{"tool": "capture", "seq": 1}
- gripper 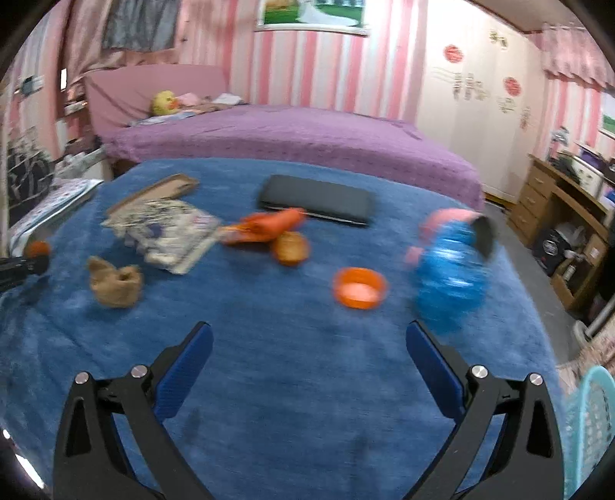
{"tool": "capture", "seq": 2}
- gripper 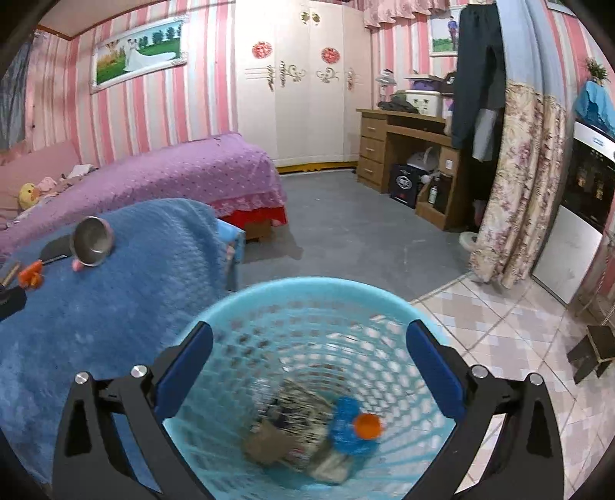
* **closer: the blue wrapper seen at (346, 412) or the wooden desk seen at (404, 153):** the blue wrapper
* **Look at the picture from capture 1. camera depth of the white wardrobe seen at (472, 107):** 61.3 in
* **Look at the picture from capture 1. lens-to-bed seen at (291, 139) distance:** 34.3 in
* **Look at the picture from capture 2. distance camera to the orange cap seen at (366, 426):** 9.6 in
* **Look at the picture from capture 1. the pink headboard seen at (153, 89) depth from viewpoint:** 49.9 in
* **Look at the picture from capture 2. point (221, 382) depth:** 8.7 in
